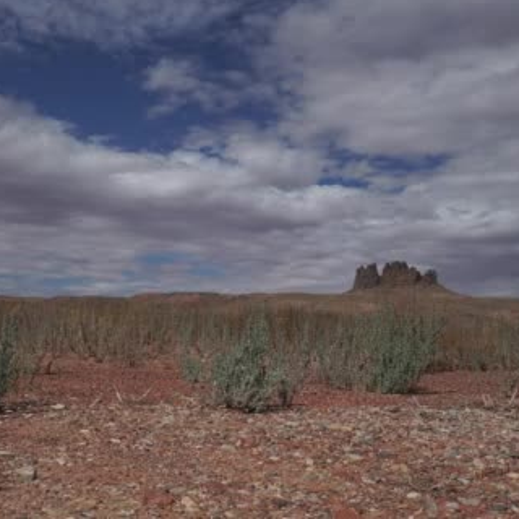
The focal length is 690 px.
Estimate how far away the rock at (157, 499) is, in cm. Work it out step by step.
Opposite edges: (142, 498), (175, 498)
Physical span ≈ 20.9 cm
Apparent span = 175 - 142 = 33 px
Depth = focal length * physical span / apparent span = 690 * 20.9 / 33 = 437.0 cm
